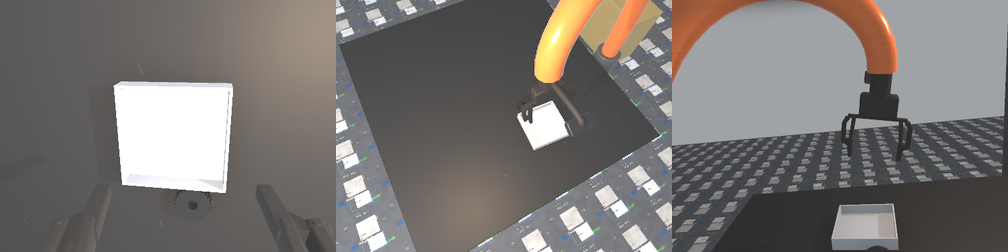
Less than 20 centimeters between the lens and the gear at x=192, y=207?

no

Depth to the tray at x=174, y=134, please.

32.5 centimeters

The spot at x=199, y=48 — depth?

28.9 centimeters

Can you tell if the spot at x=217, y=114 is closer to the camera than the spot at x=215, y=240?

yes

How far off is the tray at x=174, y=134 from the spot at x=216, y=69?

9.1 centimeters

